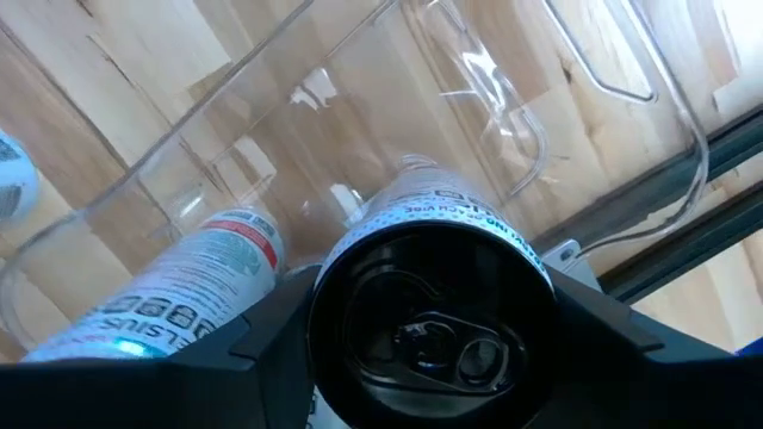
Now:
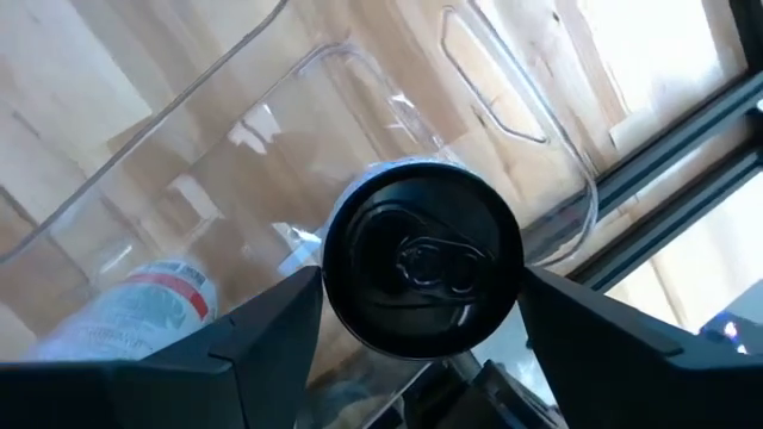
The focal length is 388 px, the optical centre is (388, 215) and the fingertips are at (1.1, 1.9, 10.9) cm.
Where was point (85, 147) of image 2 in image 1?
[168, 92]
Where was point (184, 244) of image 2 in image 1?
[253, 197]
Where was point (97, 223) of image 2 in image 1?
[177, 169]
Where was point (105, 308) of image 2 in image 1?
[192, 249]
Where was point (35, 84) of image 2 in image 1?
[124, 26]
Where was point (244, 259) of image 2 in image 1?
[306, 217]
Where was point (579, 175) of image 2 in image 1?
[682, 137]
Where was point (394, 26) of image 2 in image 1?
out of view
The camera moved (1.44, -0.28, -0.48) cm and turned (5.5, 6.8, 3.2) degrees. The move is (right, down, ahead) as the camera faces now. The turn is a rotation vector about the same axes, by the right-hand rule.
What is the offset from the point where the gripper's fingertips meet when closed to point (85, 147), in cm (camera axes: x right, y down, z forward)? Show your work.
Match in image 1: (168, 92)
Lens distortion: small, but the parallax is too slight for a reliable depth
Depth by eye ≈ 21.9 cm
Right of the camera ≈ -17.4 cm
Down from the camera ≈ -3.9 cm
Offset = (right, down, depth) - fingertips = (-17.4, -3.9, 21.9) - (1.1, 1.9, 10.9) = (-18.5, -5.8, 11.0) cm
Would the fingertips close on that exact spot? no
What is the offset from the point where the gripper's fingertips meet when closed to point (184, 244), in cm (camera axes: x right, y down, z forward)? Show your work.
Match in image 1: (253, 197)
Lens distortion: small, but the parallax is too slight for a reliable depth
Depth by eye ≈ 24.0 cm
Right of the camera ≈ -12.8 cm
Down from the camera ≈ 1.9 cm
Offset = (right, down, depth) - fingertips = (-12.8, 1.9, 24.0) - (1.1, 1.9, 10.9) = (-13.9, 0.0, 13.1) cm
Would the fingertips close on that exact spot? no
